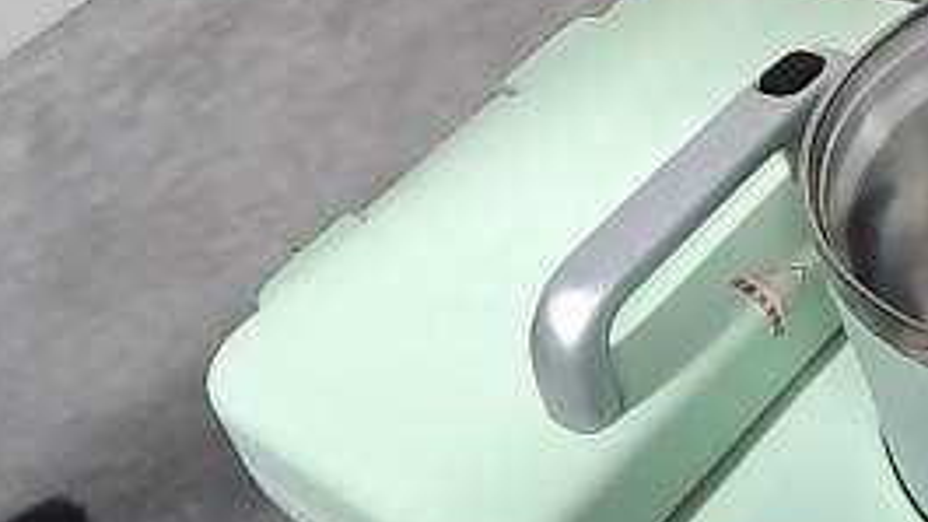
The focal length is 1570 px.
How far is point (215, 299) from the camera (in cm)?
68.7
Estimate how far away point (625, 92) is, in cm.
54.8
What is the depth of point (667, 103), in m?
0.535
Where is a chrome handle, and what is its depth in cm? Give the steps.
Pixel: (576, 313)
Edge pixels: (546, 407), (746, 90)
Size in pixels = √((746 - 546)² + (407 - 90)²) = 375 px
Physical size ≈ 10.9 cm
Depth = focal length · physical size / size in pixels = 1570 · 10.9 / 375 = 45.6 cm
